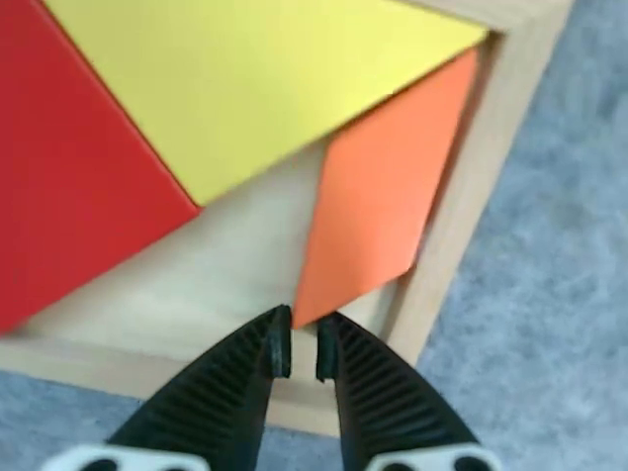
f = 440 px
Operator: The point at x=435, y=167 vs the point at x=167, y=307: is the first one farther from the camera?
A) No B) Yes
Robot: A
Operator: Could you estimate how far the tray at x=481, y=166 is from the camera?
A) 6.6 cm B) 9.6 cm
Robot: B
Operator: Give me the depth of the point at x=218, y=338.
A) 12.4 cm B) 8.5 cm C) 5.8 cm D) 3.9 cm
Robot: A
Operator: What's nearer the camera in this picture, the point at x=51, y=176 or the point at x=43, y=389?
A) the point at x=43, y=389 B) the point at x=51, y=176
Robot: B
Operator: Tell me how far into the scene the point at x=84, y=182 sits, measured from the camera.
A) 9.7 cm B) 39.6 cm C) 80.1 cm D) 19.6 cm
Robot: A
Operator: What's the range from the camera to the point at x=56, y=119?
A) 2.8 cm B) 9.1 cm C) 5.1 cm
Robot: B
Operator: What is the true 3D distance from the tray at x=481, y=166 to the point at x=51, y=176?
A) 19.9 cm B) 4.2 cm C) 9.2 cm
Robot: C
